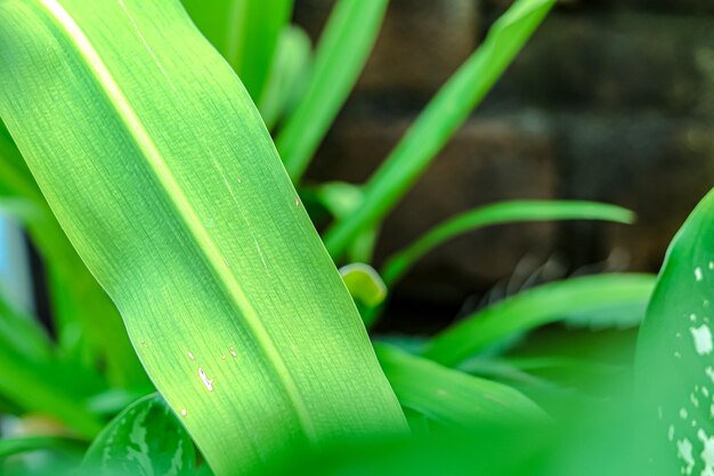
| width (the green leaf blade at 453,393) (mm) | 32 |
